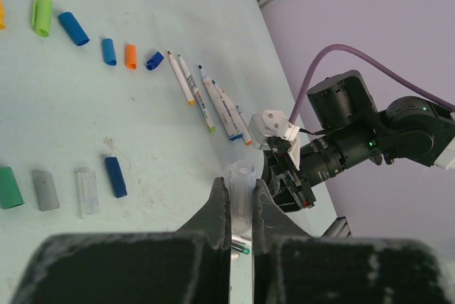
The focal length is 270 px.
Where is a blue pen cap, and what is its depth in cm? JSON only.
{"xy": [157, 58], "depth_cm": 37.3}
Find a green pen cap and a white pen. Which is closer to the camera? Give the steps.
Green pen cap: at (4, 183), depth: about 20.2 cm
White pen: at (174, 63), depth: about 40.7 cm
Comparison: 20.2 < 40.7
Closer: green pen cap
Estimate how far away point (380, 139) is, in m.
0.333
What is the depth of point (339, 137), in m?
0.356
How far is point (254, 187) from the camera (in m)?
0.126
